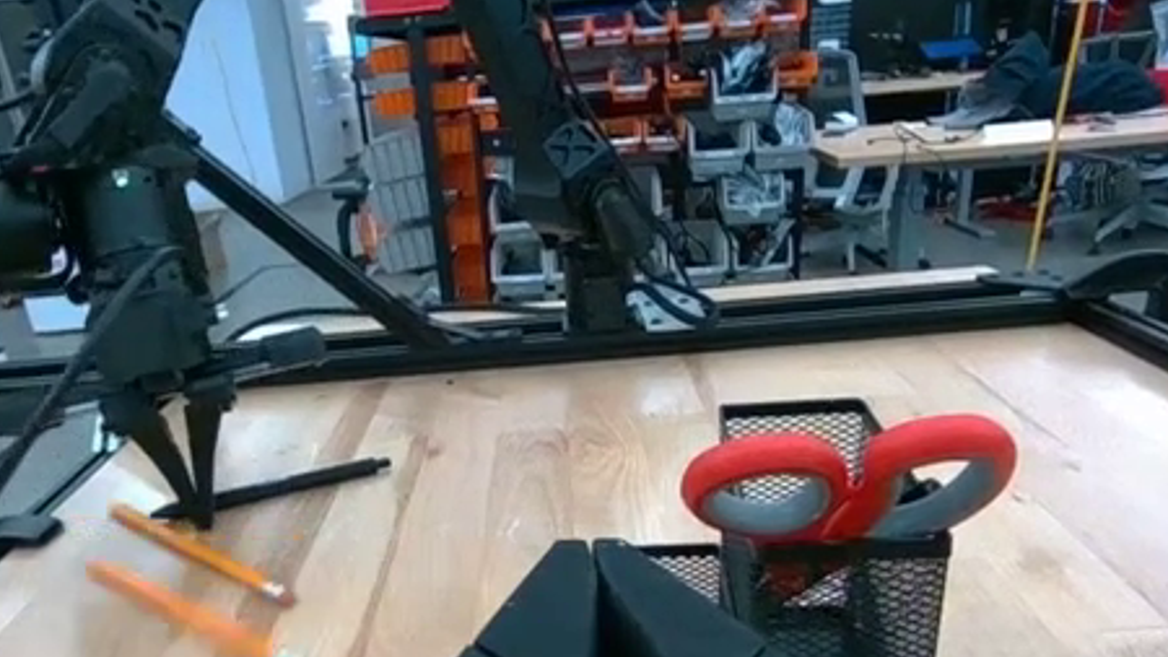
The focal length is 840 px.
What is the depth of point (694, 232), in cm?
227.4
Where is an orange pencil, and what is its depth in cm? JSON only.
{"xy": [164, 603], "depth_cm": 41.3}
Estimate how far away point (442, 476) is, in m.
0.517
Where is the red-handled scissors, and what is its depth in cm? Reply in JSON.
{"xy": [839, 512], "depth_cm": 21.4}
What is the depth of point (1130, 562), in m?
0.369
